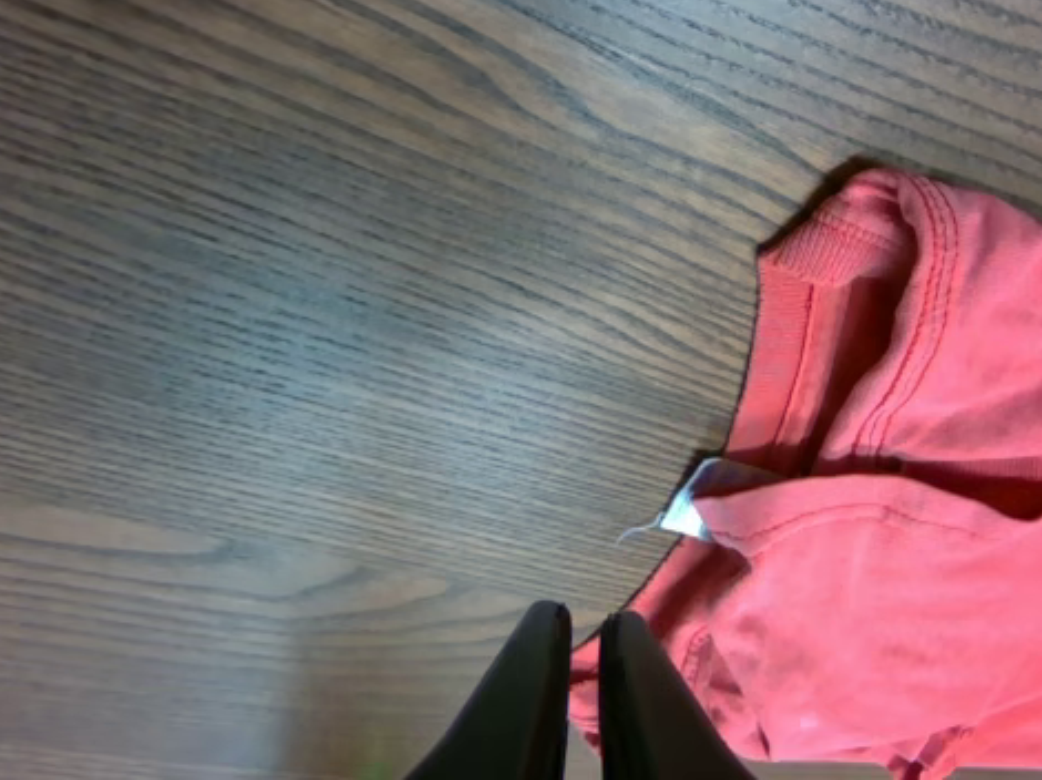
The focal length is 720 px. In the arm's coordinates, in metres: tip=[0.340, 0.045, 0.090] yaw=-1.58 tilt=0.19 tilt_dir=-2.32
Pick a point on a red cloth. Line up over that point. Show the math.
Red cloth: pixel (998, 599)
Where the gripper would land: (531, 300)
Error right in the picture: about 0.165 m
Error up in the picture: about -0.125 m
Picture right, in the arm's axes = (cos(yaw), sin(yaw)) = (cos(-1.58), sin(-1.58)) = (-0.009, -1.000)
Picture up, in the arm's axes = (-sin(yaw), cos(yaw)) = (1.000, -0.009)
Move = error right * picture right + error up * picture up = 0.165 * (-0.009, -1.000) + (-0.125) * (1.000, -0.009) = (-0.126, -0.164) m
Target = tip + move = (0.340, 0.045) + (-0.126, -0.164) = (0.214, -0.119) m
Length of the move = sqrt((-0.126)^2 + (-0.164)^2) = 0.207 m
Lined up to begin with (within 0.02 m)? 0.207 >= 0.02, so no
